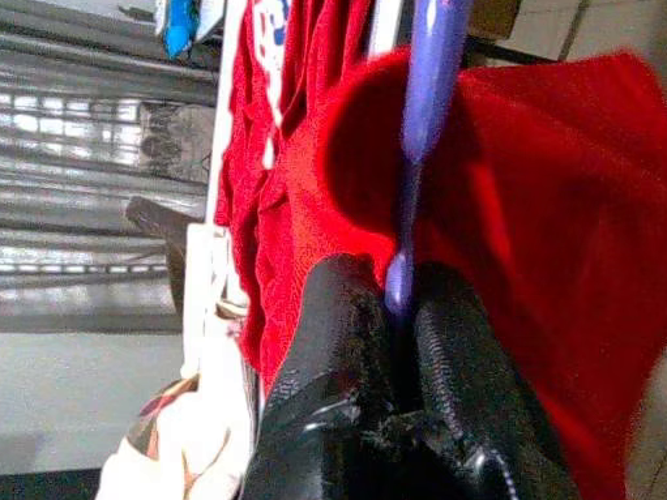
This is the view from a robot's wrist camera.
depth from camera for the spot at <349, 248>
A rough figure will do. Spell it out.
ten centimetres

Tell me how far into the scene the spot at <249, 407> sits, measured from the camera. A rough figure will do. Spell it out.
forty-four centimetres

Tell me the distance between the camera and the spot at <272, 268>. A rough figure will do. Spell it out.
thirty-seven centimetres

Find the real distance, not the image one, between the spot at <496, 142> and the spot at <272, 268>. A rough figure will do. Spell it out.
twenty-eight centimetres

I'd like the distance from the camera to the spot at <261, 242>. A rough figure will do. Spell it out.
thirty-eight centimetres

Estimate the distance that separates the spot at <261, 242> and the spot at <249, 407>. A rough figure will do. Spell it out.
fifteen centimetres

